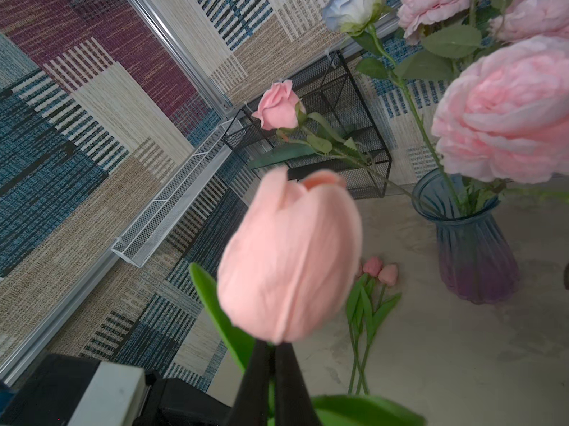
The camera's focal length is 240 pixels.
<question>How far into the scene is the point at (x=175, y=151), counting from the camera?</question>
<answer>66.0 centimetres</answer>
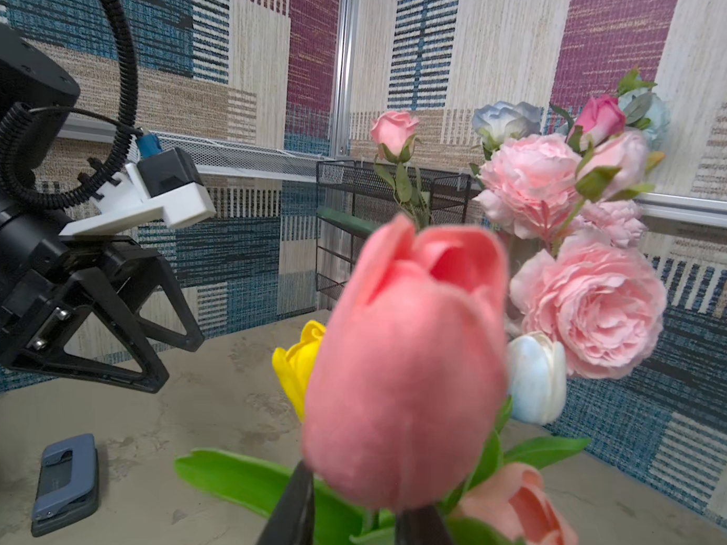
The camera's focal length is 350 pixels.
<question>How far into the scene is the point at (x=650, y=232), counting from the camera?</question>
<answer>53.2 centimetres</answer>
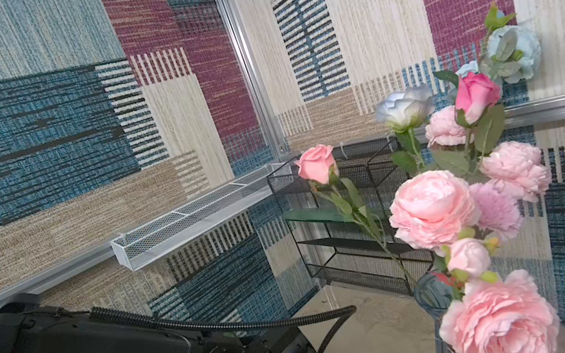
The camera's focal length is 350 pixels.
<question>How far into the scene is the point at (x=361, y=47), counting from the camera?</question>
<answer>72.7 centimetres</answer>
